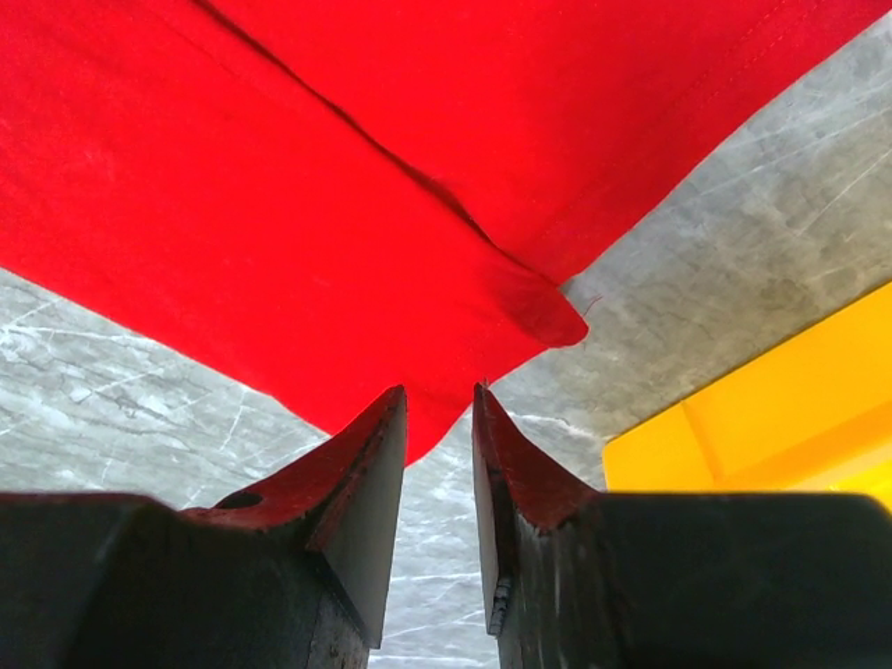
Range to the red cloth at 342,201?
I'd say 17.1 cm.
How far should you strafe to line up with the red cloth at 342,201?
Just about 3.1 cm to the left.
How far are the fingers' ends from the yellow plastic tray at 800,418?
12.7 cm from the fingertips.
